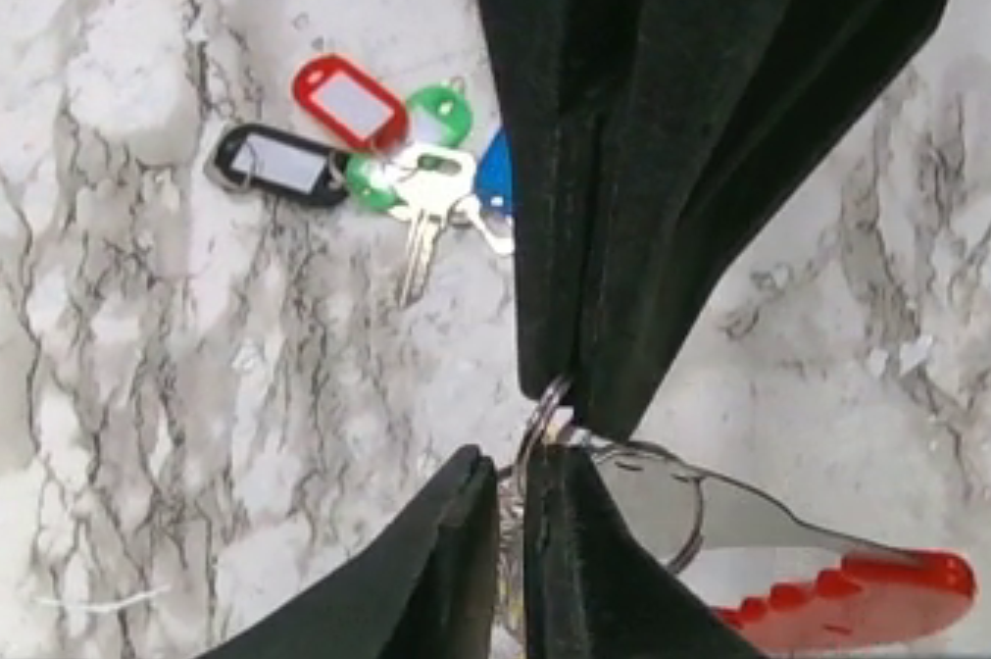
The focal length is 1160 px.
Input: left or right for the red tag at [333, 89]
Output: left
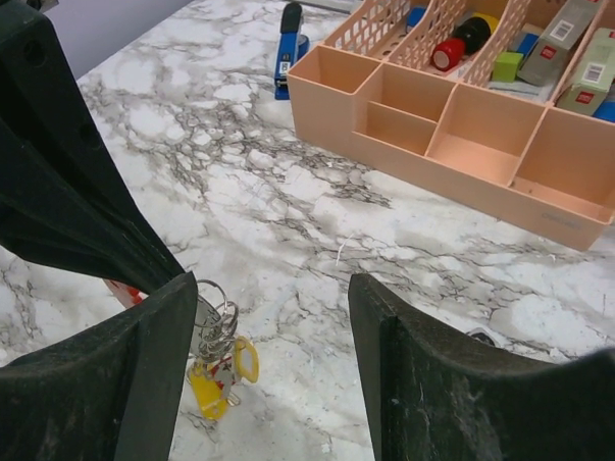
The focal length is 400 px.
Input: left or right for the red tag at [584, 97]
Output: right
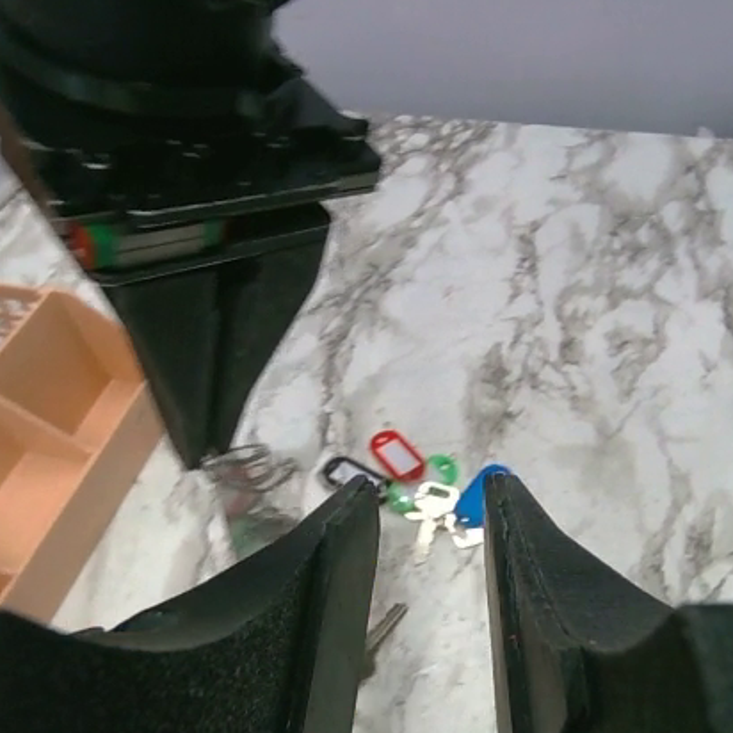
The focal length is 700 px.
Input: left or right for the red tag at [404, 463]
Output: left
